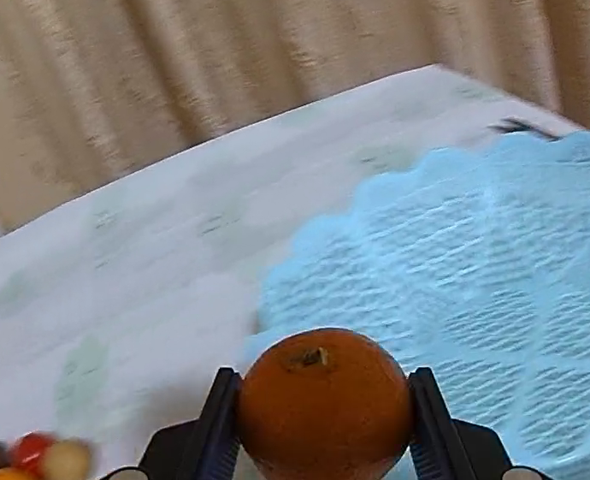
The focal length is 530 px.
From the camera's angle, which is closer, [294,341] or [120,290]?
[294,341]

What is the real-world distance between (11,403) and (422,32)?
0.719 meters

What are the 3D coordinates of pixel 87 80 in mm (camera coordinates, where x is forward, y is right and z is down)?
(592, -256, -197)

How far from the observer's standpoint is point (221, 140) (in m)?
0.505

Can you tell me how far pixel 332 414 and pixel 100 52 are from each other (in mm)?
706

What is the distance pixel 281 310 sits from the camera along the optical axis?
0.214 m

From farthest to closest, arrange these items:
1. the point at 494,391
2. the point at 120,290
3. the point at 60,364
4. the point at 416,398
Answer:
the point at 120,290 > the point at 60,364 > the point at 494,391 > the point at 416,398

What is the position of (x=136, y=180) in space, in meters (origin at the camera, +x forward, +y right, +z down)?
(0.496, -0.155, -0.058)

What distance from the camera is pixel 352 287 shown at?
244 mm

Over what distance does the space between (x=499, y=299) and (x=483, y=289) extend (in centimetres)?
1.1

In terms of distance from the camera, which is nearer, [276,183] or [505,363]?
[505,363]

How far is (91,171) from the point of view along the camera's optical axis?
686 mm

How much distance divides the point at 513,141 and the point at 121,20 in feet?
1.997

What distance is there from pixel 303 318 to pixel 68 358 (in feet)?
0.640

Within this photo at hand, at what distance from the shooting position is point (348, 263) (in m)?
0.248

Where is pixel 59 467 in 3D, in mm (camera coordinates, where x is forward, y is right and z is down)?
(221, -116, 110)

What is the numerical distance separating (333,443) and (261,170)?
372mm

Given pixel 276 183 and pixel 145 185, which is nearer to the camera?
pixel 276 183

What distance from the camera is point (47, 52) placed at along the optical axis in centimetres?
56.7

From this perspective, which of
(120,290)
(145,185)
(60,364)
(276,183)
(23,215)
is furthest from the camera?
(23,215)

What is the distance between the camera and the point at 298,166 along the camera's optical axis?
0.434 m

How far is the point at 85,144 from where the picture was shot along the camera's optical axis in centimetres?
65.0

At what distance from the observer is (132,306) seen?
0.348 metres
